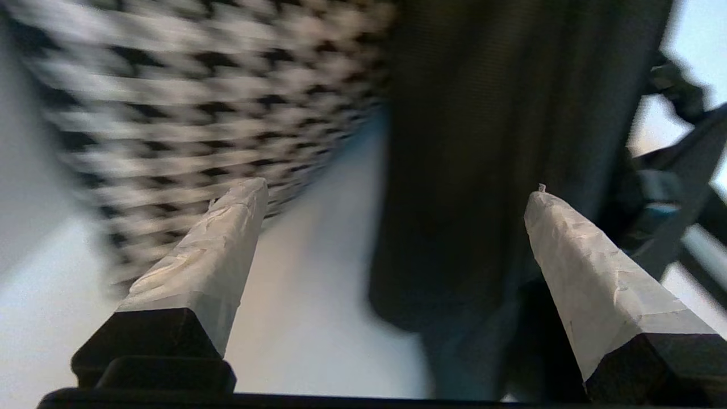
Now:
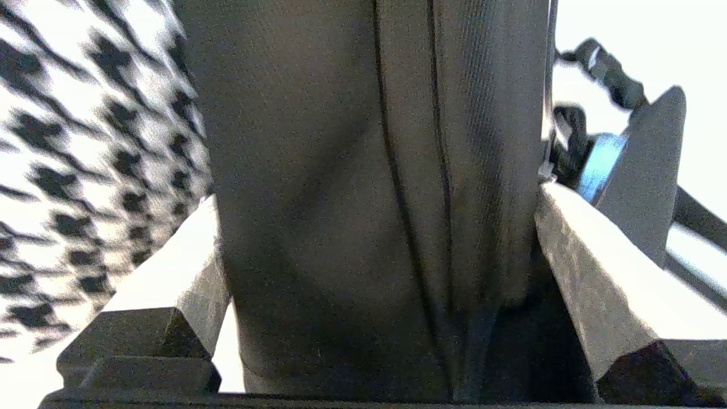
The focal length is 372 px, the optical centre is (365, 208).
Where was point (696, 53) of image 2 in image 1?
out of view
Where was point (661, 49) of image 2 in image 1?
out of view
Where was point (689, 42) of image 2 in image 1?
out of view
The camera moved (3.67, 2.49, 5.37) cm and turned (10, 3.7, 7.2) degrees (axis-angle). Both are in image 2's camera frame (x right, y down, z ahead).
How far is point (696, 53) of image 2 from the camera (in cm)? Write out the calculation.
Match in image 1: out of view, so can't triangulate
Depth by eye ≈ 33.3 cm
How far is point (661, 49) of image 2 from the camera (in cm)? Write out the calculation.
Match in image 1: out of view, so can't triangulate
Depth by eye ≈ 33.2 cm
